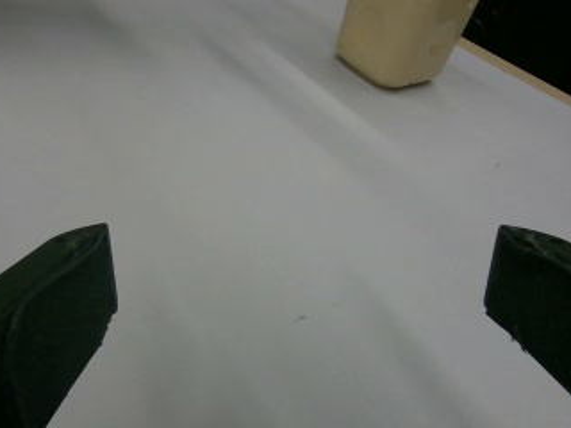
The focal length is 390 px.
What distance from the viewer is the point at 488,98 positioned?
0.36 meters

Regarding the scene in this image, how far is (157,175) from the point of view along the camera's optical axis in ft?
0.70

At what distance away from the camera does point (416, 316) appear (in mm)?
182

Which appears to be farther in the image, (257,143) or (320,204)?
(257,143)

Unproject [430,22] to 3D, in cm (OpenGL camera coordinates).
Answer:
(10.9, 14.4, -29.6)

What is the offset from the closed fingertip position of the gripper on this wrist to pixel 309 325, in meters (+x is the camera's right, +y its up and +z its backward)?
(0.007, -0.042, -0.056)

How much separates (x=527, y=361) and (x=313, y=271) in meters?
0.10

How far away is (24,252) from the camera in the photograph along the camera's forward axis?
164mm

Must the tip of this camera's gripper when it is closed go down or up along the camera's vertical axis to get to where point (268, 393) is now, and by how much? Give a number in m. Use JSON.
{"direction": "down", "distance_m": 0.061}

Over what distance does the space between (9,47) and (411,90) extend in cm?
32.5

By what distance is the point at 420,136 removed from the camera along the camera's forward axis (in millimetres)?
295

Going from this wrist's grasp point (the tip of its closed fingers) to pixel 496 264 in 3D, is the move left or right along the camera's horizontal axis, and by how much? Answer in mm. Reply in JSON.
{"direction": "right", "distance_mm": 43}

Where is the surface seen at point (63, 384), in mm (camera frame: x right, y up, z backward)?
(-39, -30, -66)

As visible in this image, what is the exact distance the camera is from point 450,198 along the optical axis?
24.9 centimetres

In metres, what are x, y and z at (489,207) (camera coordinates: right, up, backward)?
(0.129, 0.004, -0.251)

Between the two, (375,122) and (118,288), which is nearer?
(118,288)

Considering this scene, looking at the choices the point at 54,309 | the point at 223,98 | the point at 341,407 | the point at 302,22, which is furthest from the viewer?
the point at 302,22

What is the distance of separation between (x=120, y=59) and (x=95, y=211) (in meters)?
0.16

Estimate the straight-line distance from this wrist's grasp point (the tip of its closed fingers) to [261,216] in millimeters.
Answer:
96

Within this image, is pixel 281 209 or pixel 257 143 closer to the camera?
pixel 281 209

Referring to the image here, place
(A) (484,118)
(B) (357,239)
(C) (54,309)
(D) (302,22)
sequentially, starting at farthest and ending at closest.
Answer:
1. (D) (302,22)
2. (A) (484,118)
3. (B) (357,239)
4. (C) (54,309)

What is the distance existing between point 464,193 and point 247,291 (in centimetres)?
16.3

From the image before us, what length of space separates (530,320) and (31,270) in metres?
0.10

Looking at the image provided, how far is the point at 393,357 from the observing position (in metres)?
0.17

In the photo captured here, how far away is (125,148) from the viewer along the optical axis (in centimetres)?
22.4

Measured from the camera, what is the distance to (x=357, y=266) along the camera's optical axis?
0.20 m

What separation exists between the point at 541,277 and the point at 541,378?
0.422ft
